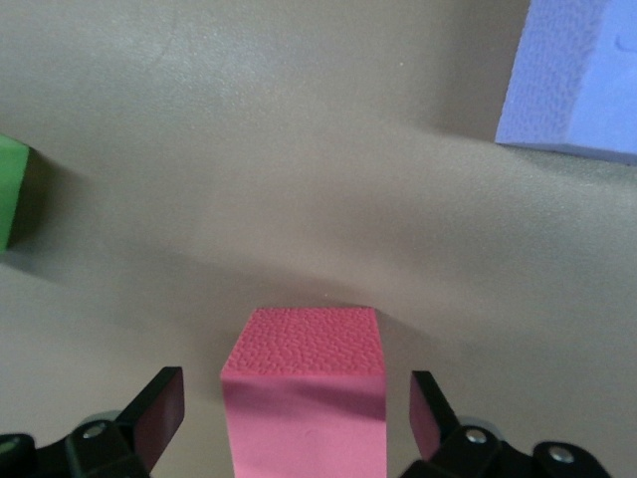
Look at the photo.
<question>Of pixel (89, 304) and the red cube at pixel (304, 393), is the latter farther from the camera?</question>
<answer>No</answer>
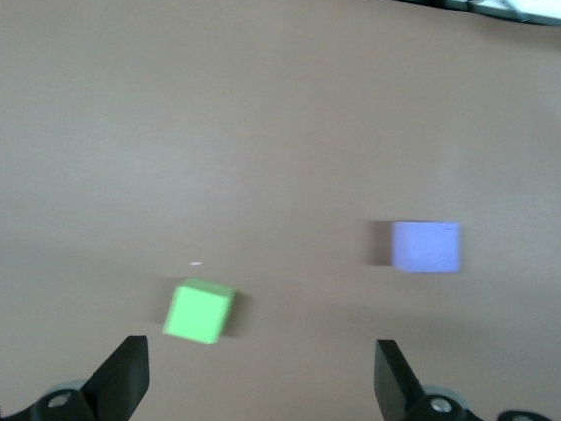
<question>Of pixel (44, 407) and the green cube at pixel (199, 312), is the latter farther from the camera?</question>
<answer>Yes</answer>
